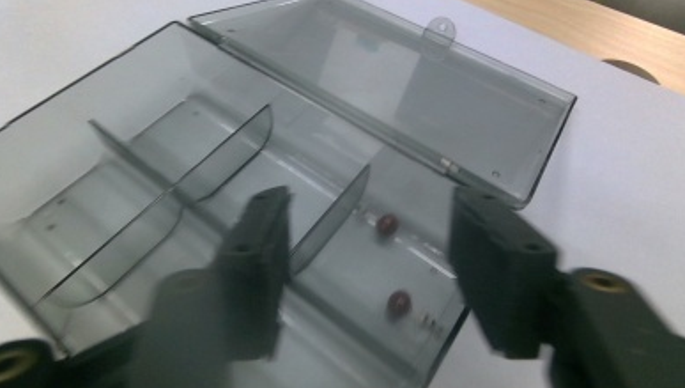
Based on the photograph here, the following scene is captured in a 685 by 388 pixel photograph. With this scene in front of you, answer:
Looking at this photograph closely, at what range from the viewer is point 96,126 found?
0.175 meters

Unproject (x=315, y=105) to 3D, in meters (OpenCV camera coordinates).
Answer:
(-0.011, -0.038, 0.164)

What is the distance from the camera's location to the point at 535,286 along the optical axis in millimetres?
72

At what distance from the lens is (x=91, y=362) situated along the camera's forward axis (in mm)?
59

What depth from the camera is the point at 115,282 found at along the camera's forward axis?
0.529 feet

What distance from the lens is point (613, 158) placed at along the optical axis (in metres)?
0.206

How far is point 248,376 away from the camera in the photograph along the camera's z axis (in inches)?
5.71

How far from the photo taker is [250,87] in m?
0.190

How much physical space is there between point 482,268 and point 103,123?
0.617ft

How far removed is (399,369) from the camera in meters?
0.148

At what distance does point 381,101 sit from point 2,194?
187 mm

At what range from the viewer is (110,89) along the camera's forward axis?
7.02 inches

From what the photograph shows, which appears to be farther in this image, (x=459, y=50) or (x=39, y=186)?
(x=459, y=50)

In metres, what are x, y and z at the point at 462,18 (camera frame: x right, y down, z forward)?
(0.084, -0.122, 0.268)

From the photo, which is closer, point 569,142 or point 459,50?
point 569,142

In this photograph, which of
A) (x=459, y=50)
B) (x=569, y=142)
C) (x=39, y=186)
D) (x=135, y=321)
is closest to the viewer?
(x=135, y=321)

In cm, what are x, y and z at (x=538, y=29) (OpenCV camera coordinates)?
(15.4, -12.9, 30.1)

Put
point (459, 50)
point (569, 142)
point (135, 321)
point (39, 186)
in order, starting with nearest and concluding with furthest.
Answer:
1. point (135, 321)
2. point (39, 186)
3. point (569, 142)
4. point (459, 50)

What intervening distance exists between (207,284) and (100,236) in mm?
136

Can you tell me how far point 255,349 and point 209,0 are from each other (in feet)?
0.868

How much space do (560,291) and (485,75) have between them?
7.74 inches

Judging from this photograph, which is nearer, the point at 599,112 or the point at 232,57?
the point at 232,57

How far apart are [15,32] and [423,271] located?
295 millimetres
